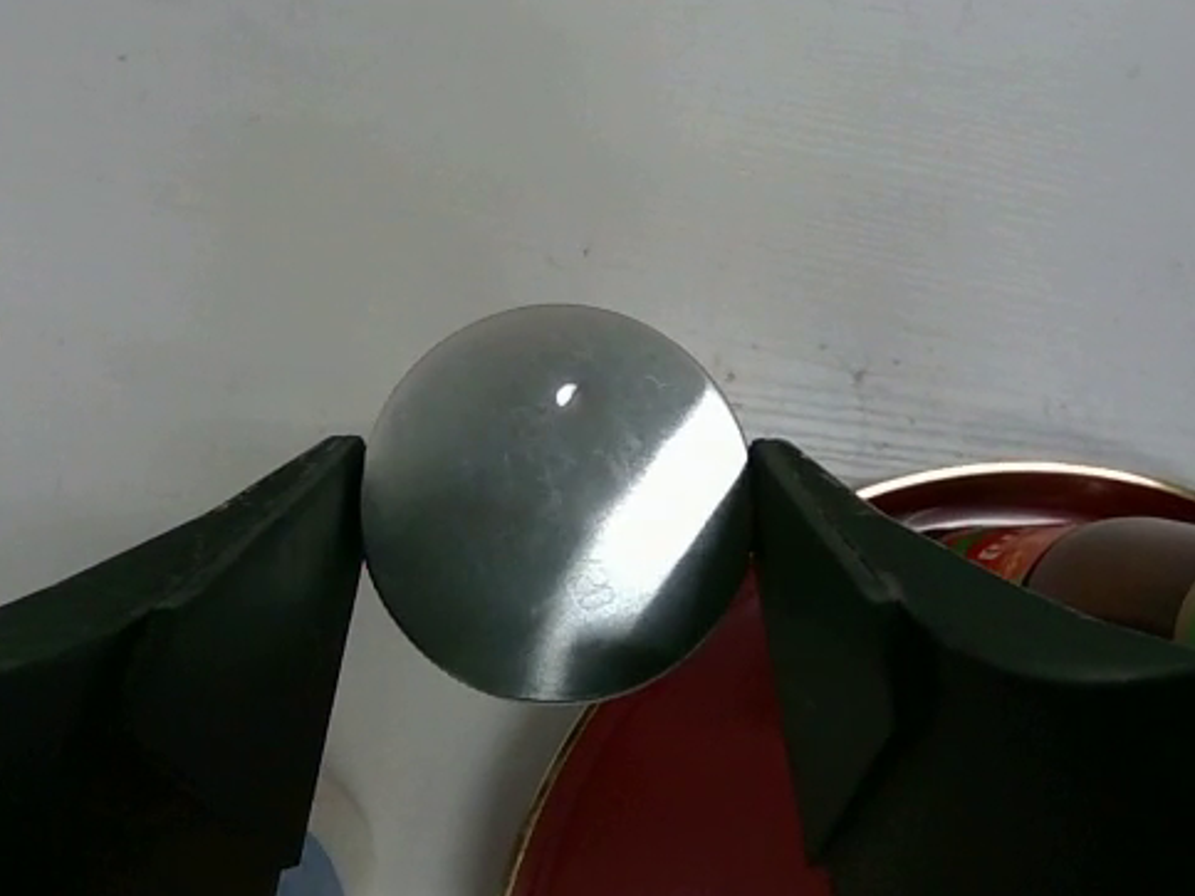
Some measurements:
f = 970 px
**Question:** check: width of the silver-lidded shaker < 2.5 cm? Answer yes or no.
**Answer:** No

**Question:** From the camera, how far is the silver-lidded shaker? Use a full sentence.
**Answer:** The silver-lidded shaker has a depth from the camera of 13.1 cm.

